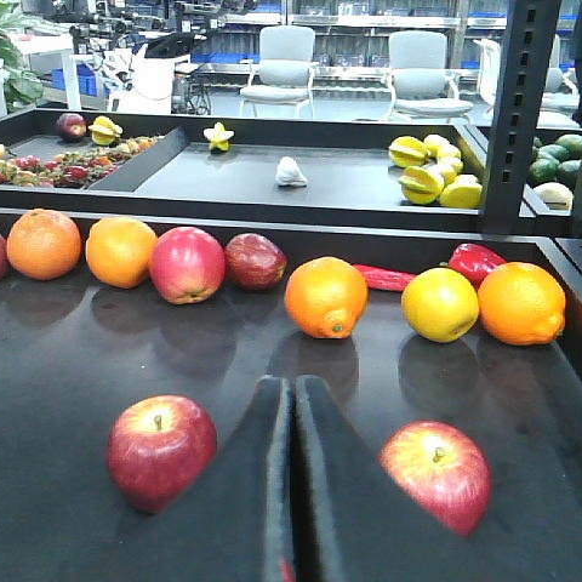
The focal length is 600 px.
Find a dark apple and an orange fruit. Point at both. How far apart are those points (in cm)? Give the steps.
Dark apple: pixel (163, 443), depth ≈ 42.1 cm
Orange fruit: pixel (326, 291), depth ≈ 65.1 cm
Difference across the image ≈ 16.3 cm
Depth difference = 65.1 − 42.1 = 23.0 cm
Distance = √(difference across the image² + depth difference²) = √(16.3² + 23.0²) = 28.2 cm
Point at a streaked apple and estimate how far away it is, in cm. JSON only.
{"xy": [429, 457], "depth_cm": 40.8}
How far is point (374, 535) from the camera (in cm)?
6.6
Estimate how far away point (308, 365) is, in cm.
64.2
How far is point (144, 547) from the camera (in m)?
0.063
